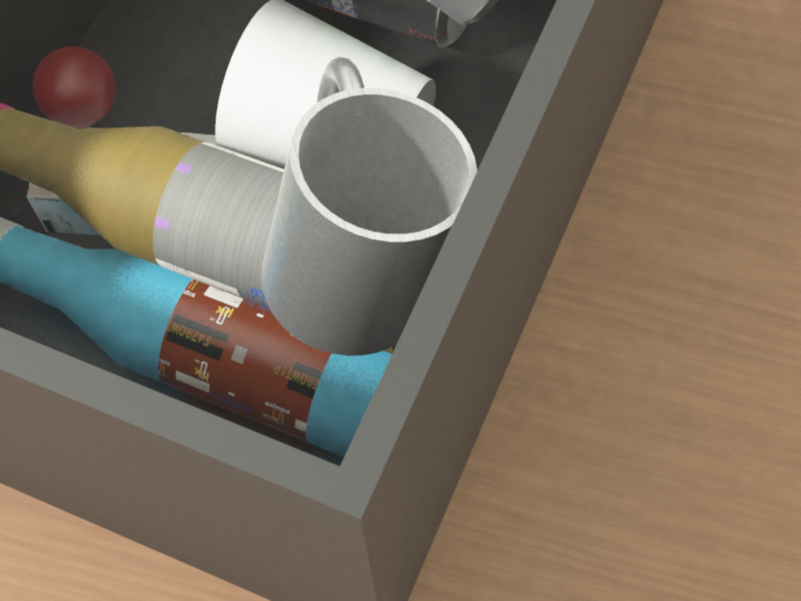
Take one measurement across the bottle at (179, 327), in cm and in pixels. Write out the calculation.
Actual size ~ 5.1 cm
Edge pixels: (158, 380), (198, 280)
Size in pixels = sqrt((198 - 158)**2 + (380 - 280)**2) = 108 px
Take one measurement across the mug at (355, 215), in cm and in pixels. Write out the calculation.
Actual size ~ 10.4 cm
Edge pixels: (298, 338), (411, 96)
Size in pixels = sqrt((411 - 298)**2 + (338 - 96)**2) = 267 px
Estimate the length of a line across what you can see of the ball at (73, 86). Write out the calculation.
Actual size ~ 3.9 cm
Edge pixels: (34, 74), (113, 98)
Size in pixels = sqrt((113 - 34)**2 + (98 - 74)**2) = 83 px
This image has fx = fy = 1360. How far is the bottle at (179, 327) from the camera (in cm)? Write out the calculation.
Distance from the camera = focal length * actual size / size in pixels = 1360 * 5.1 / 108 = 64.2 cm
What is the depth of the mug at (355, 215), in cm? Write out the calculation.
Distance from the camera = focal length * actual size / size in pixels = 1360 * 10.4 / 267 = 53.0 cm
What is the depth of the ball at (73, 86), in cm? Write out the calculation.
Distance from the camera = focal length * actual size / size in pixels = 1360 * 3.9 / 83 = 63.9 cm
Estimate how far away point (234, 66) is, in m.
0.604
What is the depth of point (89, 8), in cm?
74.5
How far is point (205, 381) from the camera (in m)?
0.614
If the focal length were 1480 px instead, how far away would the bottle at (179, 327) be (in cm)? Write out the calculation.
Distance from the camera = focal length * actual size / size in pixels = 1480 * 5.1 / 108 = 69.9 cm
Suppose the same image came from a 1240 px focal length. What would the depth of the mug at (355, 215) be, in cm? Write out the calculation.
Distance from the camera = focal length * actual size / size in pixels = 1240 * 10.4 / 267 = 48.3 cm
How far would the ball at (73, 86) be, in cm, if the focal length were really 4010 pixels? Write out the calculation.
Distance from the camera = focal length * actual size / size in pixels = 4010 * 3.9 / 83 = 188.4 cm
